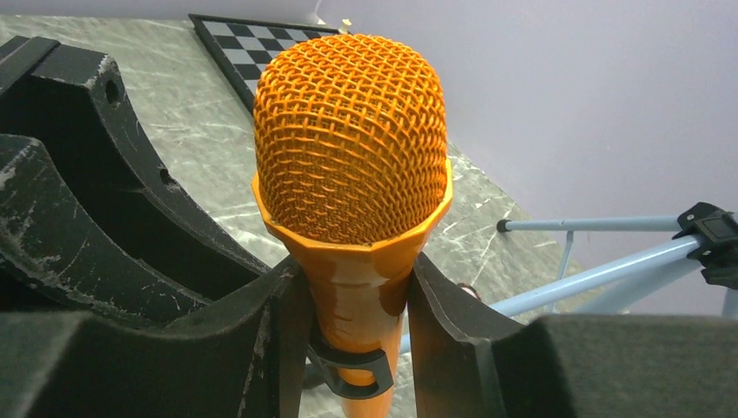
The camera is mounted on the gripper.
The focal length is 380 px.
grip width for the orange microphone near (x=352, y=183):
4.7 centimetres
